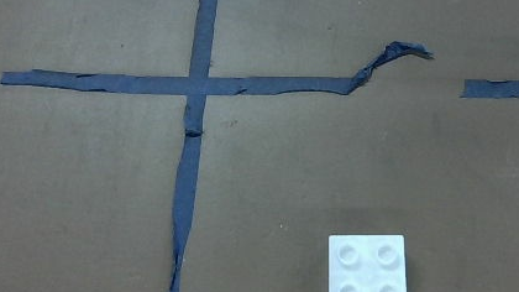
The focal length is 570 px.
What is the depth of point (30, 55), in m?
0.299
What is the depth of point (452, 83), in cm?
28.9
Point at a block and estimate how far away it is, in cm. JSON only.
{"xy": [366, 264], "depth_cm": 23.6}
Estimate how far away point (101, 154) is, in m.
0.278
